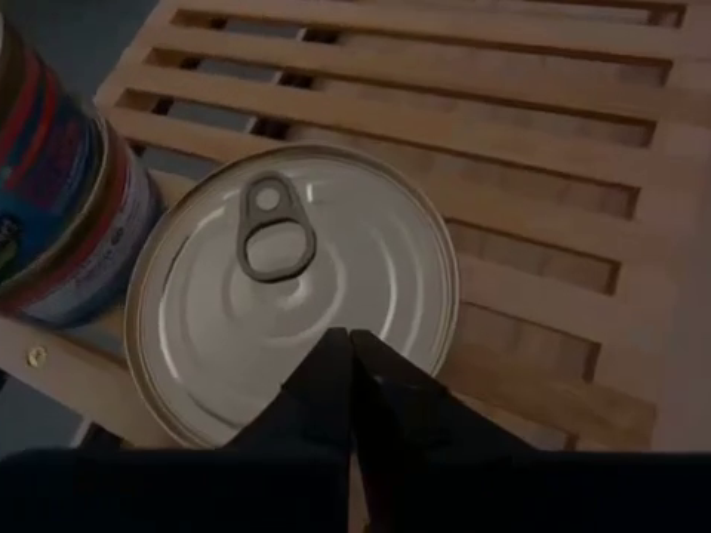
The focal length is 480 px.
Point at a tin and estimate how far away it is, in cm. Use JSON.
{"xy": [336, 239], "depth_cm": 15.5}
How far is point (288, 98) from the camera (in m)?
0.20
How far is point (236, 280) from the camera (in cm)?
15.8
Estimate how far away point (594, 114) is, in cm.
16.1
